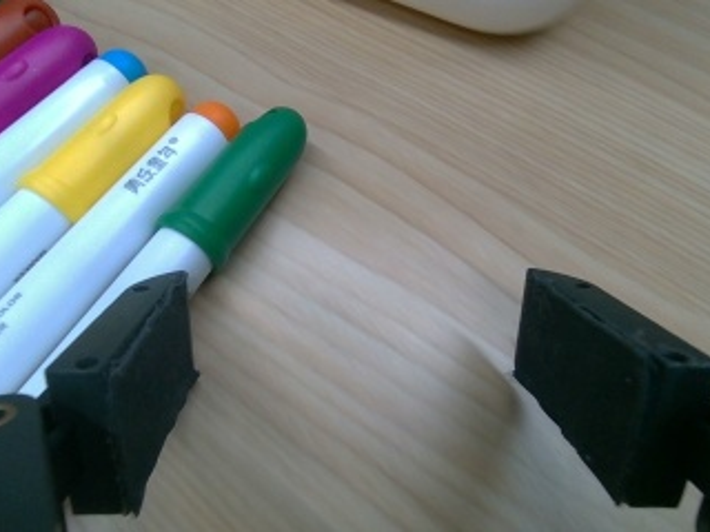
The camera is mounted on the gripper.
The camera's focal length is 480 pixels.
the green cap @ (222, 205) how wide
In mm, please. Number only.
16
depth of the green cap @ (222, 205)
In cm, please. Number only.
10.9
